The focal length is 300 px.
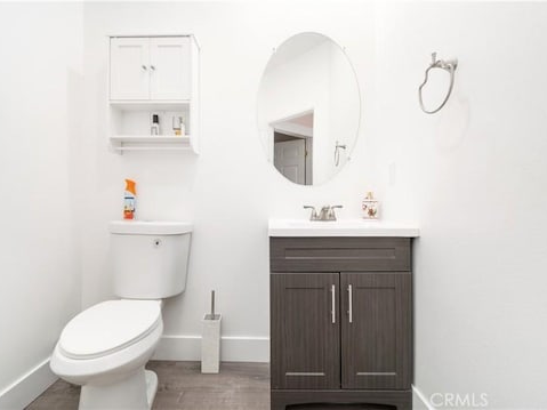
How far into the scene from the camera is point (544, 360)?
70 cm

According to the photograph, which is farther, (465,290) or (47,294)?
(47,294)

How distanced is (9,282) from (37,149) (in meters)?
0.63

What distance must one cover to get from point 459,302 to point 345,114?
1.21m

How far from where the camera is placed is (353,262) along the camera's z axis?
4.14 ft

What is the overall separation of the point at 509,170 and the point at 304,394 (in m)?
1.12

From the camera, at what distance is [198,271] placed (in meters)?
1.78

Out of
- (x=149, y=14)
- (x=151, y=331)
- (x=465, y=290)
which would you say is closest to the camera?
(x=465, y=290)

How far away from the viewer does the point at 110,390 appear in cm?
114

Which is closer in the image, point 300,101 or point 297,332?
point 297,332

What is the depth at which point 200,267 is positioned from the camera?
1779 mm

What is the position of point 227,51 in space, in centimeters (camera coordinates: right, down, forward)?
(-28, -92, 177)

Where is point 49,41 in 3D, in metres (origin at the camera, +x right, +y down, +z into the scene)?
(-1.15, -0.84, 1.50)

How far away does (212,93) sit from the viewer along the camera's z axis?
177 cm

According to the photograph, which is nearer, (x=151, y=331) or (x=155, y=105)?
(x=151, y=331)

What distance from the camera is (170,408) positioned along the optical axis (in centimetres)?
134

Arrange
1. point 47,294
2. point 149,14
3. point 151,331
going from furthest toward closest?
point 149,14
point 47,294
point 151,331

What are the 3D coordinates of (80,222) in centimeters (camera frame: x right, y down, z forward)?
(-116, 10, 175)

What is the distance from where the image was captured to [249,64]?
178 centimetres

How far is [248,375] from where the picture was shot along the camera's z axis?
1621 mm

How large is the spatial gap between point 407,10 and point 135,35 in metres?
1.39

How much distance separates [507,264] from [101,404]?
4.83 feet

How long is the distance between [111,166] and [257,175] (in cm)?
89
